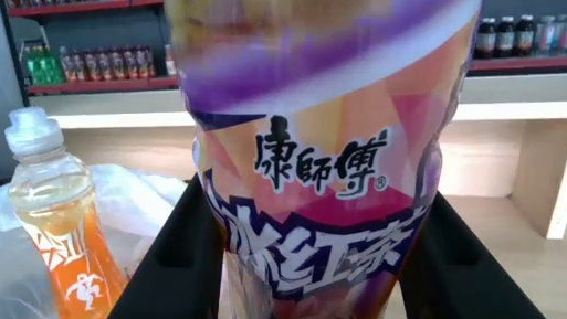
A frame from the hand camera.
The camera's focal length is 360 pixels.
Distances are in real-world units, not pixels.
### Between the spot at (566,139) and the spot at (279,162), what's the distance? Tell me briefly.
Close to 49.5 cm.

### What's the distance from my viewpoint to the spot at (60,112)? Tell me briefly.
Somewhere near 51.6 cm.

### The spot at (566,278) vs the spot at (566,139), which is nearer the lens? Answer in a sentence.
The spot at (566,278) is closest.

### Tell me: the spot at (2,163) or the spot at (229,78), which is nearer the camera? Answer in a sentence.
Pretty sure it's the spot at (229,78).

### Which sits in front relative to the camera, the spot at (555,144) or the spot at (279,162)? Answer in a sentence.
The spot at (279,162) is nearer the lens.

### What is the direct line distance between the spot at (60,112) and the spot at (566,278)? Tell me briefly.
Approximately 66.3 cm.

